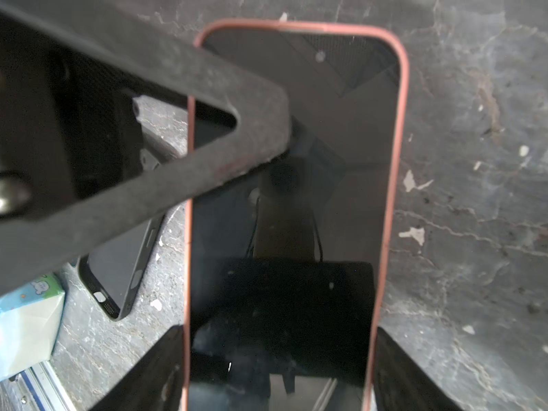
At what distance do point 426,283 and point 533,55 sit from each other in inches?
3.85

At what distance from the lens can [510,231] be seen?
9.6cm

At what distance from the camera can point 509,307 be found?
0.10 m

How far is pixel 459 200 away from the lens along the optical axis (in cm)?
10.3

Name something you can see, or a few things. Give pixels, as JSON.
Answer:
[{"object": "salmon-pink phone case", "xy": [403, 106]}]

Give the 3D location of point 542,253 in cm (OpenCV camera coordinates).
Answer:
(11.1, 1.9, 9.3)

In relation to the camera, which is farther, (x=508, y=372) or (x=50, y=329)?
(x=50, y=329)

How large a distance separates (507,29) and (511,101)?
0.090ft

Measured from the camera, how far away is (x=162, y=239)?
0.19 m

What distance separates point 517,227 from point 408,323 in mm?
62

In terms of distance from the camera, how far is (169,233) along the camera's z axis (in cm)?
18.2

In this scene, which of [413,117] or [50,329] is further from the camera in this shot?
[50,329]

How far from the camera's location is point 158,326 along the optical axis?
0.20 metres

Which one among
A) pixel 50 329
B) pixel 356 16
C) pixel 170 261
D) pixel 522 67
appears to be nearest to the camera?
pixel 522 67

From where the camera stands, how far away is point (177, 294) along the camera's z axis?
183mm

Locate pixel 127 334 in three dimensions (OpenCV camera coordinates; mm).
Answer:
(-134, 111, 214)

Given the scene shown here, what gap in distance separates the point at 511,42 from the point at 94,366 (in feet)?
1.28

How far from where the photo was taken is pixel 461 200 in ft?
0.34
